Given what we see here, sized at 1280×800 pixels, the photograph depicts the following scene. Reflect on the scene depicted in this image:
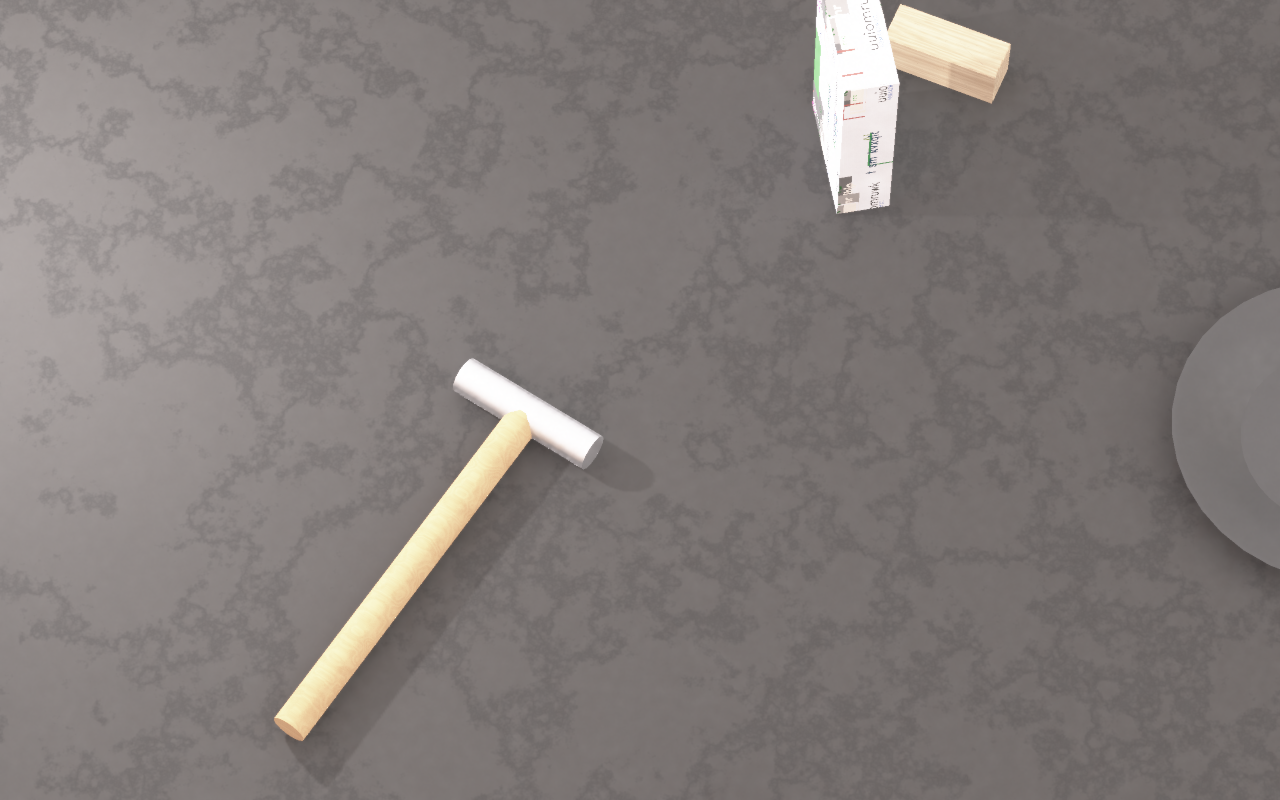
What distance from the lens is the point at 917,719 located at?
2896mm

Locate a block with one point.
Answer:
(948, 53)

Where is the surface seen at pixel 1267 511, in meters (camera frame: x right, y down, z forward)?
(0.435, 0.077, 2.953)

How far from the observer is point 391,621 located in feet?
9.573

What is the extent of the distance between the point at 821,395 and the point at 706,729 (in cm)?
26.6

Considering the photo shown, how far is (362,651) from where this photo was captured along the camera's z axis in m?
2.902

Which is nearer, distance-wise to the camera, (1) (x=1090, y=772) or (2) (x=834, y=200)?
(1) (x=1090, y=772)

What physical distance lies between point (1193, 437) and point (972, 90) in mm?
319

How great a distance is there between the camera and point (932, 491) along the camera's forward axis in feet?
9.748

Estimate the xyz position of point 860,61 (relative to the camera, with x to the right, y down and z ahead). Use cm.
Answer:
(15.1, -23.2, 292.1)

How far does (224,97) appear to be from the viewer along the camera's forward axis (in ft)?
10.229

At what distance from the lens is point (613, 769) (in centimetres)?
288.3

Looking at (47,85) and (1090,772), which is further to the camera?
(47,85)

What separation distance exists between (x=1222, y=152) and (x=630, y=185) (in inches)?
16.93

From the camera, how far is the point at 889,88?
2918 mm

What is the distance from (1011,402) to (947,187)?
0.583 feet

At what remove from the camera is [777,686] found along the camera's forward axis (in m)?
2.908
